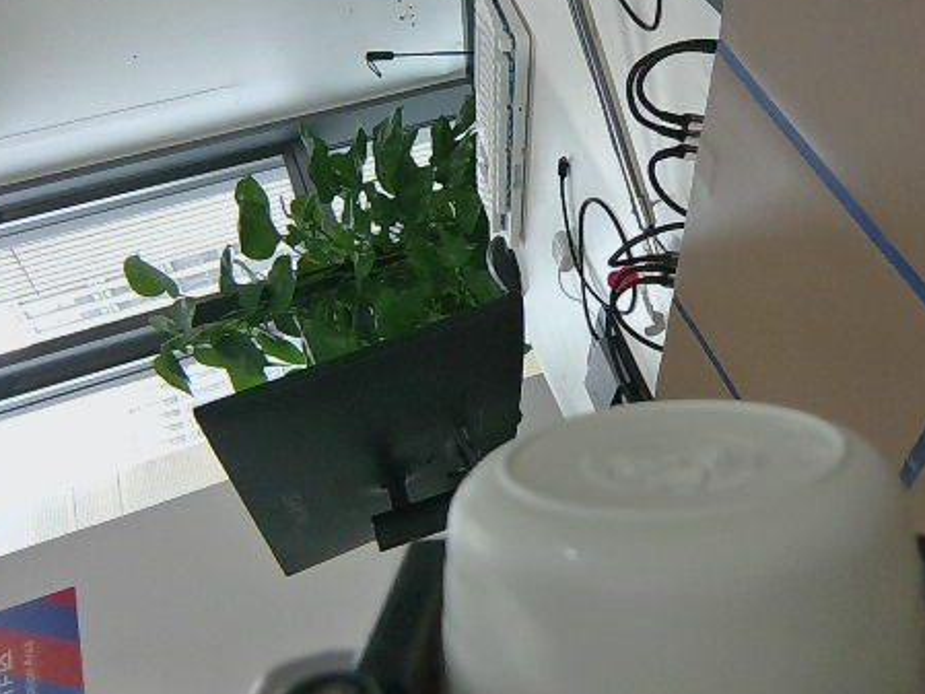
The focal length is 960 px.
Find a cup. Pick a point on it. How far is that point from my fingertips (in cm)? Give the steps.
Where the fingertips would meet: pixel (676, 577), depth ≈ 16.0 cm
Cup: pixel (668, 563), depth ≈ 10.3 cm
Forward = object depth - fingertip depth = 10.3 - 16.0 = -5.7 cm
Right of the fingertips ≈ -0.5 cm
Down from the fingertips ≈ -2.2 cm
Distance = √(forward² + right² + down²) = √((-5.7)² + (-0.5)² + (-2.2)²) = 6.1 cm
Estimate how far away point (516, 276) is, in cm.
155.2
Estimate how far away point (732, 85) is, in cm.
56.0
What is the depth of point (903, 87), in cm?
42.1
